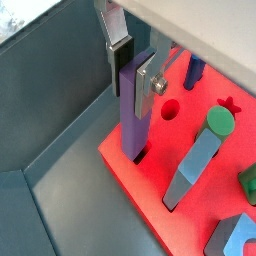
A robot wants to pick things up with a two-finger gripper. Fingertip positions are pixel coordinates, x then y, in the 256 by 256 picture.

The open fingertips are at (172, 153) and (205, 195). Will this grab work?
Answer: Yes

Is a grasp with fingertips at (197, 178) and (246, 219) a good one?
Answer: No

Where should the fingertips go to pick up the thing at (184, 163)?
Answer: [[174, 153], [206, 190]]

